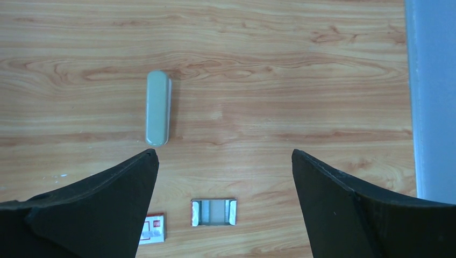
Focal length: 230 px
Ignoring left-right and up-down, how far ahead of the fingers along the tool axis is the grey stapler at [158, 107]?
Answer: Around 140 mm forward.
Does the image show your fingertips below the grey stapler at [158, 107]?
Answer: Yes.
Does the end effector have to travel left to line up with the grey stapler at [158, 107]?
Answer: yes
